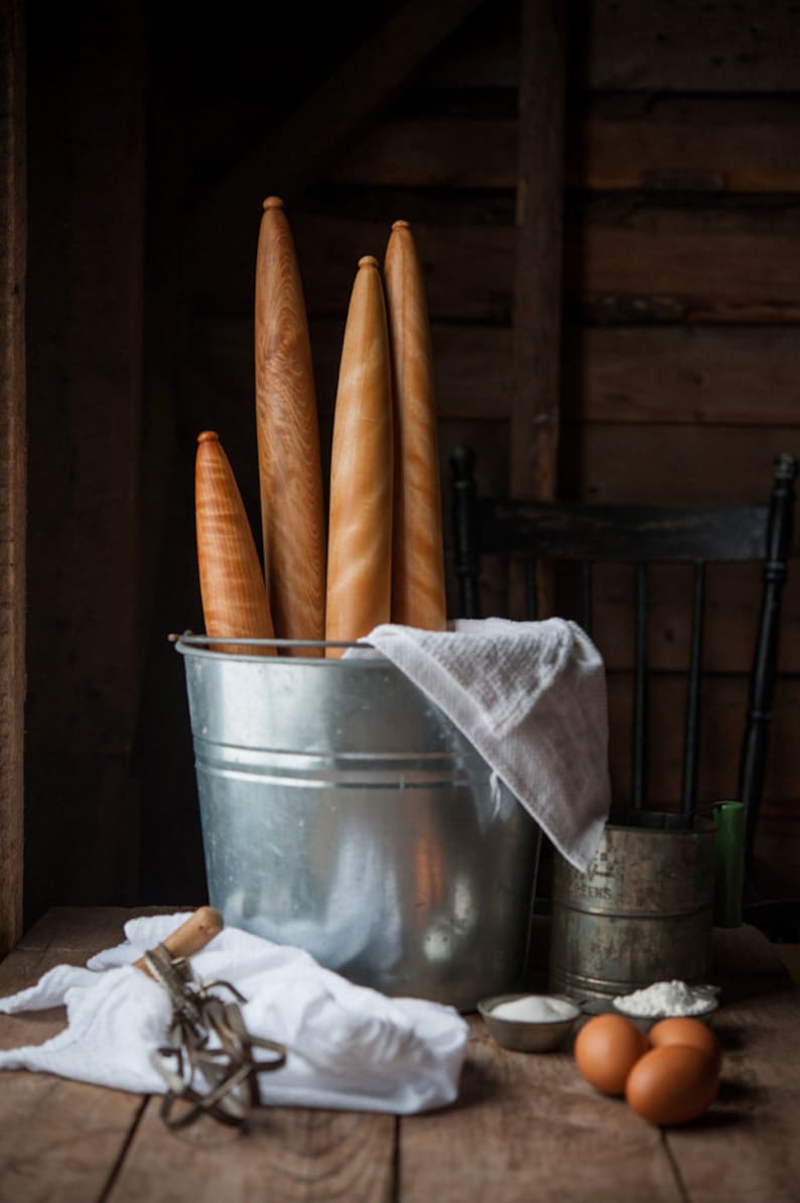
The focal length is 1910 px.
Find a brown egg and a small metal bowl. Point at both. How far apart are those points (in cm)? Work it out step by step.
Brown egg: at (671, 1084), depth ≈ 113.0 cm
Small metal bowl: at (528, 1027), depth ≈ 124.2 cm
Offset across the image ≈ 7.8 cm
Depth offset = 124.2 − 113.0 = 11.2 cm
Distance = √(offset across the image² + depth offset²) = √(7.8² + 11.2²) = 13.6 cm
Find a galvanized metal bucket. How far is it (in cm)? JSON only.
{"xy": [360, 824], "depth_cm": 128.8}
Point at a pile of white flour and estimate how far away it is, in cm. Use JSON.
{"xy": [663, 999], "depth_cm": 126.2}
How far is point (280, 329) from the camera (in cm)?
140.4
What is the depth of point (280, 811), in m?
1.304
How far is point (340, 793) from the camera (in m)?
1.287
